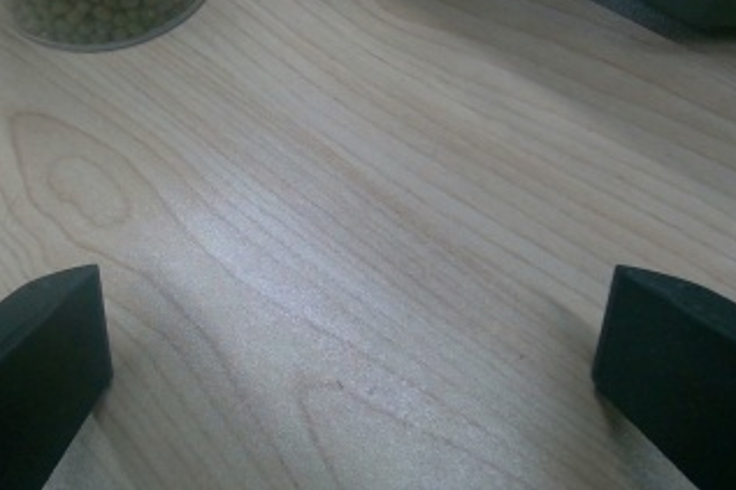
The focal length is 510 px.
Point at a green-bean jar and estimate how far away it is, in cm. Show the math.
Location: (80, 10)
Edge pixels: (8, 10), (193, 10)
Apparent size = 193 - 8 = 185 px
Real size ~ 4.1 cm
Distance from the camera = focal length * real size / apparent size = 510 * 4.1 / 185 = 11.3 cm
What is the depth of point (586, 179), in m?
0.100
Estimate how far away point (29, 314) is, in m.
0.060
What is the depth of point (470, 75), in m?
0.112
